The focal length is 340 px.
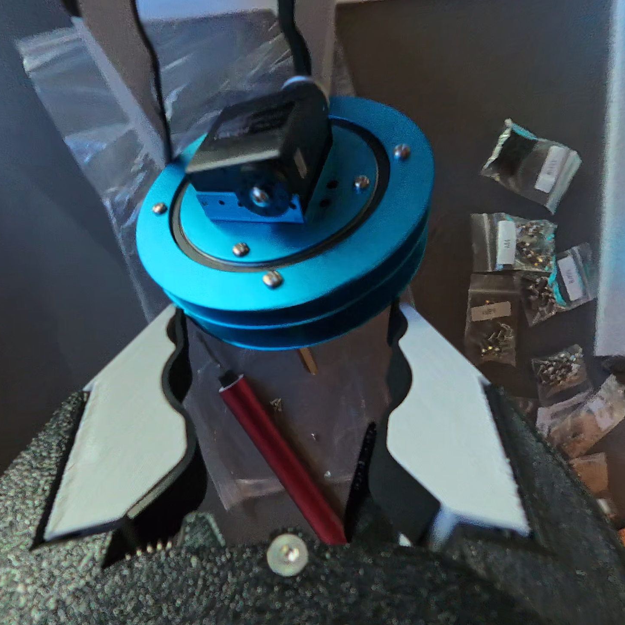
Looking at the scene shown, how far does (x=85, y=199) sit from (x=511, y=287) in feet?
0.94

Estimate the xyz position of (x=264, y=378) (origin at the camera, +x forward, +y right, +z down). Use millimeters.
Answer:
(228, -34, 45)

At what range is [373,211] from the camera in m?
0.11

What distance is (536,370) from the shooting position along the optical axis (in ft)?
0.84

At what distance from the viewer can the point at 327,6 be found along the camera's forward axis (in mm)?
150

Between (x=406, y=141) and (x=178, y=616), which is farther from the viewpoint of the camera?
(x=406, y=141)

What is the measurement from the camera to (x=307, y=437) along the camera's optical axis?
234mm

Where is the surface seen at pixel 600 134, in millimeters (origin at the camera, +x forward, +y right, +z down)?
(257, 194, -120)

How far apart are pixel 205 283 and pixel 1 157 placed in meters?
0.19

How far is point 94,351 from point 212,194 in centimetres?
15.8

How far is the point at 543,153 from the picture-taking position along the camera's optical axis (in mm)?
249

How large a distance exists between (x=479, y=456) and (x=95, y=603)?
7.0 centimetres

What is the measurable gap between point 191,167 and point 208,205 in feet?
0.04

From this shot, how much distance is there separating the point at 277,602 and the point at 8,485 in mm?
56

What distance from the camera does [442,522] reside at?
0.06m

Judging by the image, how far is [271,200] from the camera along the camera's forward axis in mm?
107

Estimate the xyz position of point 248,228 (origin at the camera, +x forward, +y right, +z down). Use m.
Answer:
(0.118, -0.022, -0.028)

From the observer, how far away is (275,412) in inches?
9.06

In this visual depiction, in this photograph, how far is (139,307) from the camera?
0.703 feet
